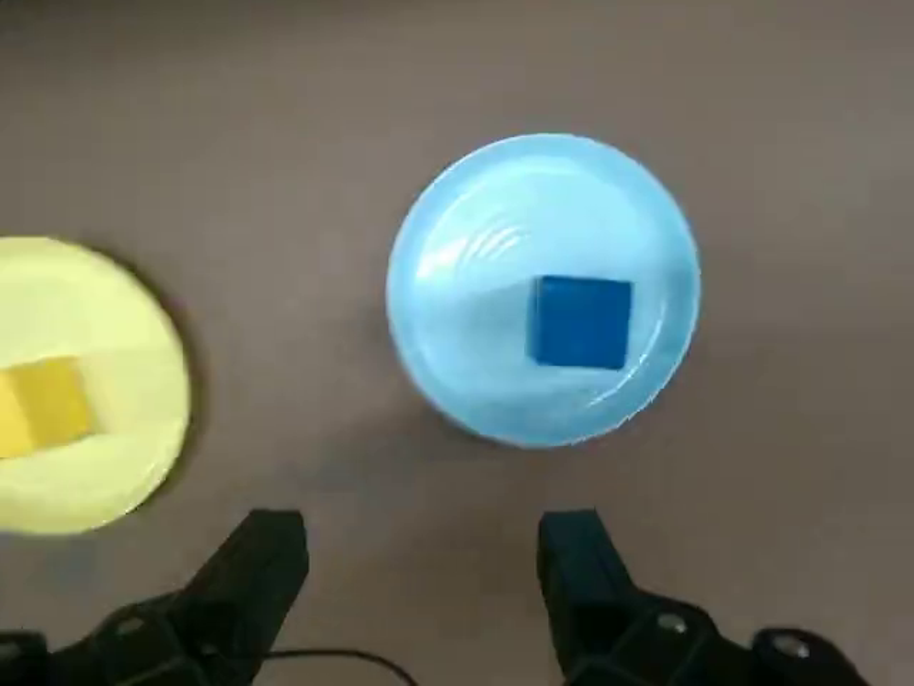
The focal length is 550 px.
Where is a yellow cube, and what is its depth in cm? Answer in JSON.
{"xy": [46, 413], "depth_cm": 31.9}
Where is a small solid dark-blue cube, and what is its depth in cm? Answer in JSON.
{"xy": [579, 315], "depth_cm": 29.7}
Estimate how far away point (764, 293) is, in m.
0.35
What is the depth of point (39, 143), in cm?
33.6
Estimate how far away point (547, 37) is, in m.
0.33
